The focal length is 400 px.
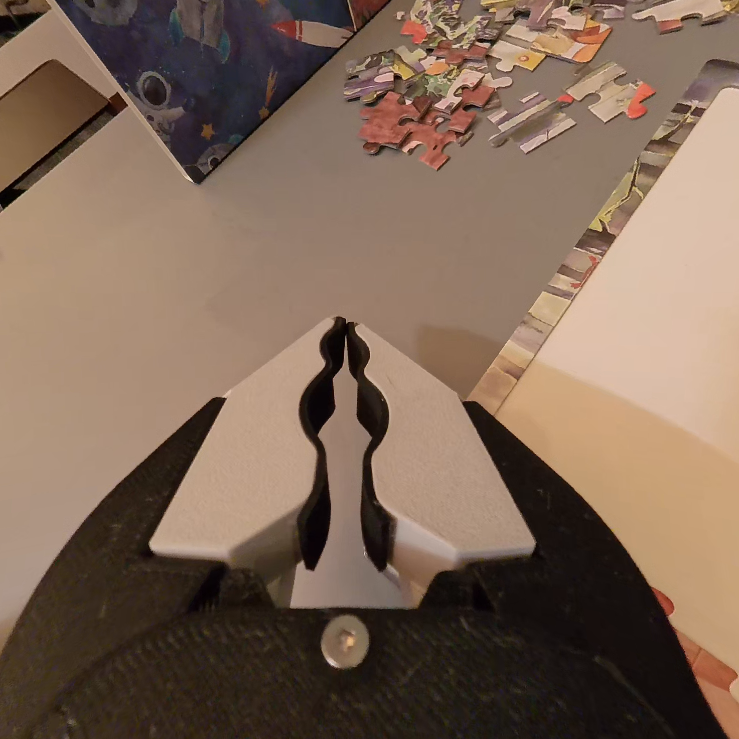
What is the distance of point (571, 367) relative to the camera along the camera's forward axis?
17.6 cm

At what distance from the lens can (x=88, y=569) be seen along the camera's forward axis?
0.060m

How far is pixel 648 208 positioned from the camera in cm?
19.5

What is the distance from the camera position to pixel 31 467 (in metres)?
0.196

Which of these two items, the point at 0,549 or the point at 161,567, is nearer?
the point at 161,567

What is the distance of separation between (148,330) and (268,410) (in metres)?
0.159

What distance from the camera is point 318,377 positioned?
0.339 feet

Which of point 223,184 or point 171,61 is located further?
point 223,184

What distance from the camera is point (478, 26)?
246 millimetres

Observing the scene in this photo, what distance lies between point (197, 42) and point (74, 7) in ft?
0.185

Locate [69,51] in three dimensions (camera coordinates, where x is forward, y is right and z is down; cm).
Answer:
(31.7, -24.6, -26.0)

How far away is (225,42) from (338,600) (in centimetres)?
28.1

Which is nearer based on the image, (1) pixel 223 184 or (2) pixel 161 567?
(2) pixel 161 567

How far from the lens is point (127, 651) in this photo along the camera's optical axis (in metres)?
0.048

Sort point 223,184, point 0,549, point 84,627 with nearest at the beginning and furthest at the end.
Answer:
point 84,627, point 0,549, point 223,184

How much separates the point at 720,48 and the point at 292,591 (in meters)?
0.341

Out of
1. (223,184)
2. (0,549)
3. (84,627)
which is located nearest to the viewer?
(84,627)

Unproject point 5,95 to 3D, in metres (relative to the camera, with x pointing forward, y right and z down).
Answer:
(0.308, -0.293, -0.220)

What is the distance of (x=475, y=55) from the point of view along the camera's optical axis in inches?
9.35

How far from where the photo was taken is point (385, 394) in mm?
99

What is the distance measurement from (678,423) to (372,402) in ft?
0.433

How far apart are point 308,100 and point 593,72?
0.165 m

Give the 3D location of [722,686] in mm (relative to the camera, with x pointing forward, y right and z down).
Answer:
(135, 112, 101)
